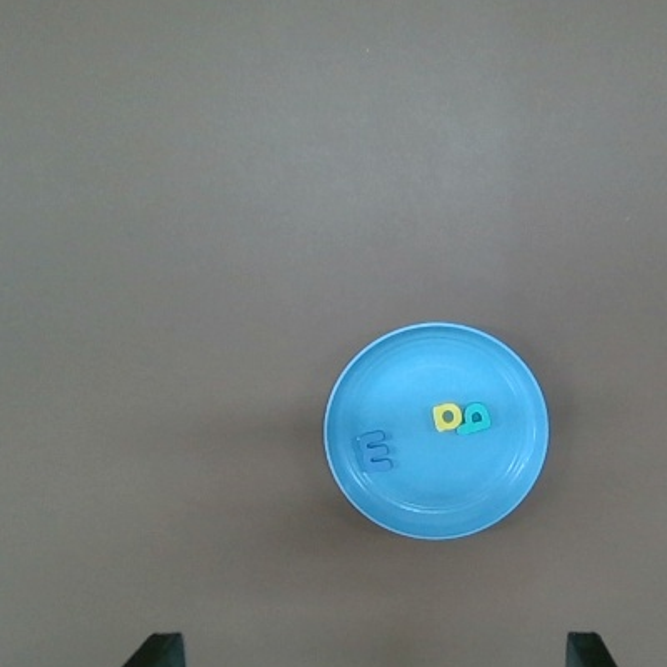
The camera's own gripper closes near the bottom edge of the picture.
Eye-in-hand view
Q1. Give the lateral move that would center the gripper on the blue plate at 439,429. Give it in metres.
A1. right 0.028

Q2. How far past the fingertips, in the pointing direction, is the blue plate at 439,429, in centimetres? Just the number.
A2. 42.4

